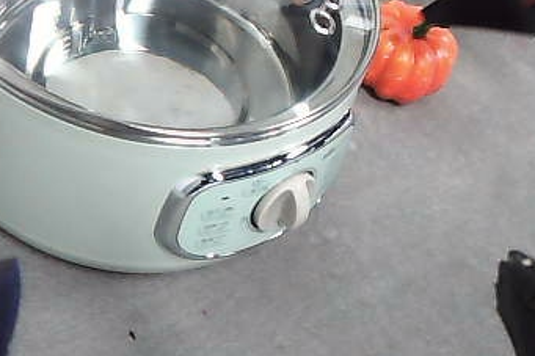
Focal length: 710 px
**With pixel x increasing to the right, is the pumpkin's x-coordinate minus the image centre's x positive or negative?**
positive

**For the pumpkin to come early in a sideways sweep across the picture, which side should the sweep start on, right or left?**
right

